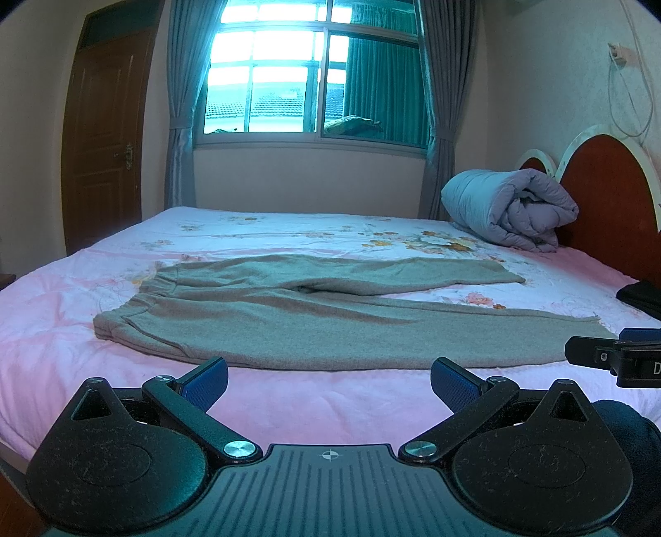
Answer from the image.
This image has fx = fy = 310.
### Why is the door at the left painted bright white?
It isn't white; it's brown.

### How far is the spot at <310, 330> located from the spot at <317, 37> in feet? Digits only.
7.4

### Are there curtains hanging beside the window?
Yes, on both sides.

### Which is further off, the bed seen at <310, 397> or the pants seen at <331, 318>?
pants

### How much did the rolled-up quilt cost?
Can't tell from the photo.

### Distance of the pants seen at <331, 318> relative to the bed seen at <310, 397> in feet? Digits only.
0.6

